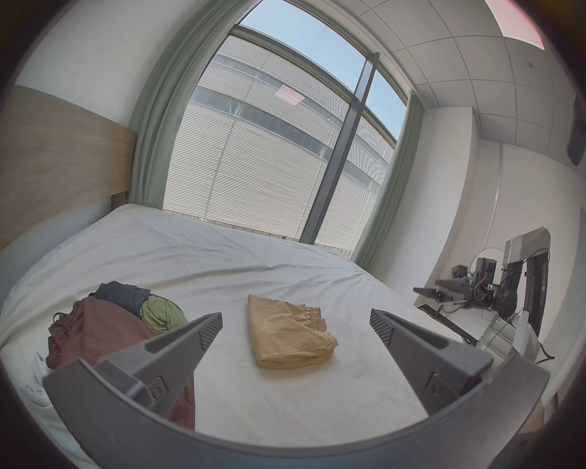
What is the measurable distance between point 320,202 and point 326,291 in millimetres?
1013

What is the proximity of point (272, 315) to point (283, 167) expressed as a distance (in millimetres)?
1241

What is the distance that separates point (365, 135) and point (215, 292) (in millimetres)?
2072

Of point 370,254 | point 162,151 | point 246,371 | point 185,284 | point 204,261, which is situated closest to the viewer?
point 246,371

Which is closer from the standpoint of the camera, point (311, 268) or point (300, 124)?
point (311, 268)

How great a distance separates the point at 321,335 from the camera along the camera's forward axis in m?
0.388

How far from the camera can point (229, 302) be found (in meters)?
0.459

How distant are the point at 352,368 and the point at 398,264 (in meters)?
1.828

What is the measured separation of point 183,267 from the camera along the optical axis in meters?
0.507

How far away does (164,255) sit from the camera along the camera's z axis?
0.519 m

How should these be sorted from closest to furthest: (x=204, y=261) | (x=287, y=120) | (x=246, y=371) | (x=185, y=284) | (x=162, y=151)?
(x=246, y=371) → (x=185, y=284) → (x=204, y=261) → (x=162, y=151) → (x=287, y=120)

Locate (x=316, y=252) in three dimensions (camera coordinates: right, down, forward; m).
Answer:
(0.203, 0.147, 1.378)

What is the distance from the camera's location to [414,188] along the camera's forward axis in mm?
1726

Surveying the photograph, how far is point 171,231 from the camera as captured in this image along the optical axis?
2.346 ft

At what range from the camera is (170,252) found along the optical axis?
0.551m

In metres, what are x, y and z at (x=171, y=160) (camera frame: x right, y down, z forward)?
(-0.881, -0.542, 0.905)

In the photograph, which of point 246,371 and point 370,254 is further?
point 370,254

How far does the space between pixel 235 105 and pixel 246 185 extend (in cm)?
66.5

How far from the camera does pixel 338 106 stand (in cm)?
136.0

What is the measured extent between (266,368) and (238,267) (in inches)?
17.38

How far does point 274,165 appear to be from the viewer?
1296 millimetres

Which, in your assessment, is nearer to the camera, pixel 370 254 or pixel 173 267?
pixel 173 267

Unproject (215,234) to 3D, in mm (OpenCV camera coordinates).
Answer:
(-486, -6, 935)
